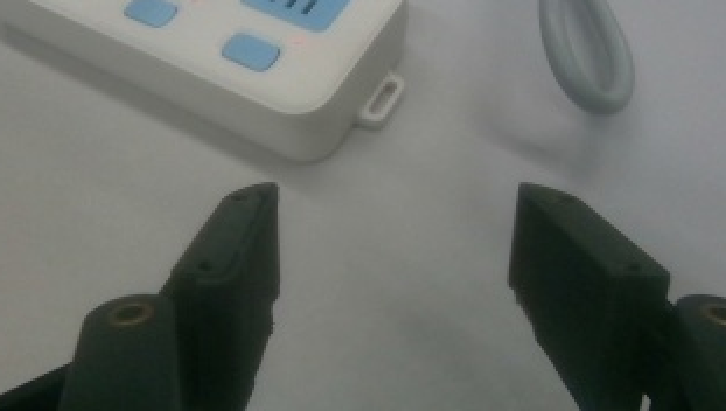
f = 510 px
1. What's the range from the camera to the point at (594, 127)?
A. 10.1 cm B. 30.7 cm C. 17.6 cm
C. 17.6 cm
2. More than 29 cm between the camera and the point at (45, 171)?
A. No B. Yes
A. No
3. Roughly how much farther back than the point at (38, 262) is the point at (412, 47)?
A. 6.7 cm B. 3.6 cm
B. 3.6 cm
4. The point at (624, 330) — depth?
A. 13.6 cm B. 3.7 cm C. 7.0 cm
C. 7.0 cm
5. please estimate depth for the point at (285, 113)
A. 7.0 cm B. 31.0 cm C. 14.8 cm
C. 14.8 cm
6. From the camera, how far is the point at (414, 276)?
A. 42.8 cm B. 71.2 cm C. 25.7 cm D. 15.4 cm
D. 15.4 cm
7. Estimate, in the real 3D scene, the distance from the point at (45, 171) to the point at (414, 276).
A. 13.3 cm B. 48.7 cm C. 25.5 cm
A. 13.3 cm
